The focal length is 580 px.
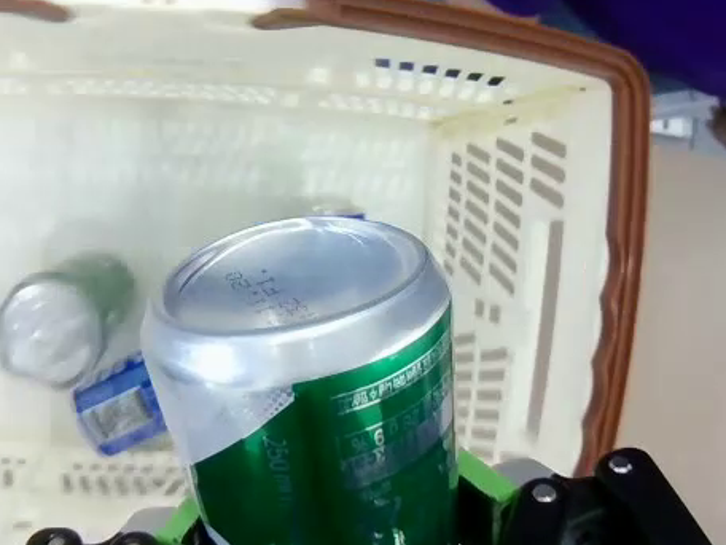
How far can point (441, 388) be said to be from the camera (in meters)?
0.104

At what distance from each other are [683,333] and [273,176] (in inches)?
18.32

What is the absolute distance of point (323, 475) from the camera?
0.305 ft

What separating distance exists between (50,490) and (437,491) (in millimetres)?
291

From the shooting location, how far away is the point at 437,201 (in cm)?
39.8

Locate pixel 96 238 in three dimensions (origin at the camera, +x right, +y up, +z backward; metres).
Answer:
(-0.169, 0.022, -0.340)

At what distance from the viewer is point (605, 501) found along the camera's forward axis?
10.3cm

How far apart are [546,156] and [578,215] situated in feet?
0.131

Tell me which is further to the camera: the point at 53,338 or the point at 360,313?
the point at 53,338

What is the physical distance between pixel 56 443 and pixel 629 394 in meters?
0.513

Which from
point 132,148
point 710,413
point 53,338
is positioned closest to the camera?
point 53,338

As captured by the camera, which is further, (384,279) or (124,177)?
(124,177)

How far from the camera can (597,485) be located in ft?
0.349

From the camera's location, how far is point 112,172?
1.112 feet

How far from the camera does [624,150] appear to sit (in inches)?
9.05

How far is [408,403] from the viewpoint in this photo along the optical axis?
0.316 ft

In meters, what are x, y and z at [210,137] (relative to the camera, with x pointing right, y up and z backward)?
(-0.098, 0.088, -0.359)
